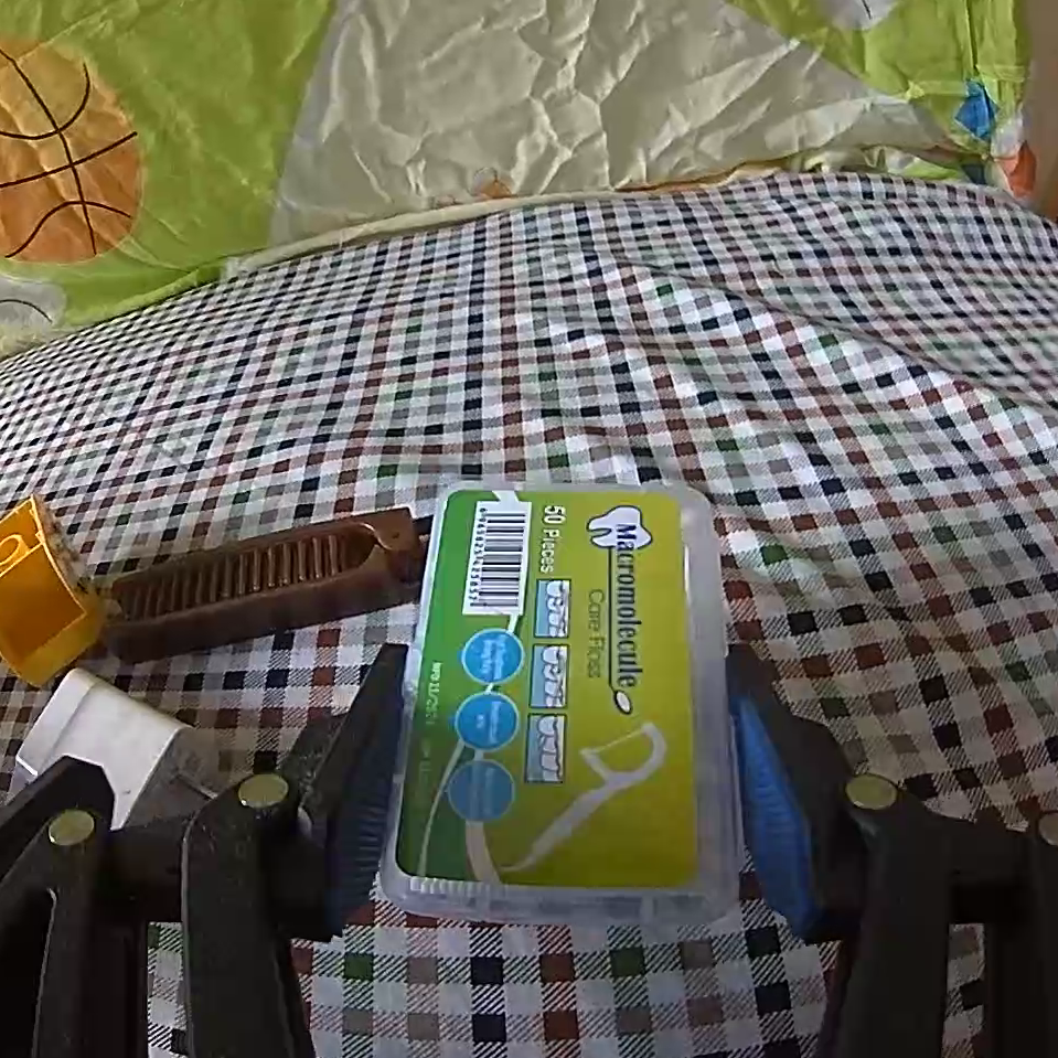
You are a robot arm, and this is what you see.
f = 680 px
Would you mind estimating how wide the green floss box is (centimeters)? 5.0 centimeters
Give me the direct distance from the green floss box near column 568, row 777 to the checked cloth near column 1010, row 548. Report lengths in centimeters. 15.3 centimeters
Depth comparison between the green floss box and the checked cloth near column 1010, row 548: which is farther? the checked cloth
